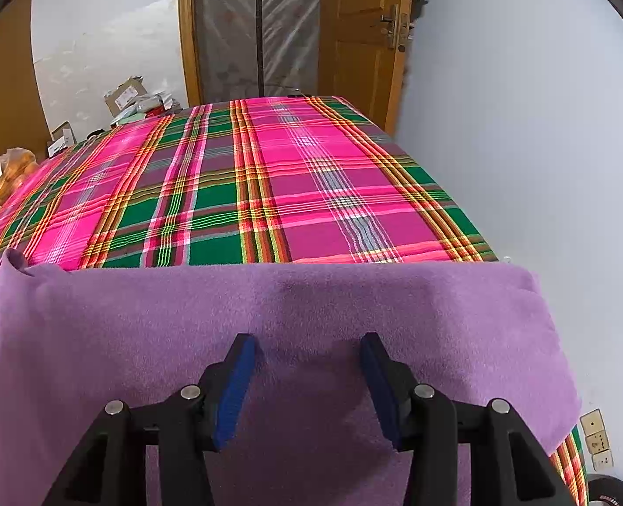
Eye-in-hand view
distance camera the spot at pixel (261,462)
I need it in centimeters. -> Roughly 8.0 centimeters
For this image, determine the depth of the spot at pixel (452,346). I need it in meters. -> Roughly 0.113 meters
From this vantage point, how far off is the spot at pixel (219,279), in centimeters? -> Roughly 13.3 centimeters
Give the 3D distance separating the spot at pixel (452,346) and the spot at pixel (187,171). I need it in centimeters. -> Roughly 28.0 centimeters
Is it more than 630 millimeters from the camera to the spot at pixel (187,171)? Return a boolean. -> False
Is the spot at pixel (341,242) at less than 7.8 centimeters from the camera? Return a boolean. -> False
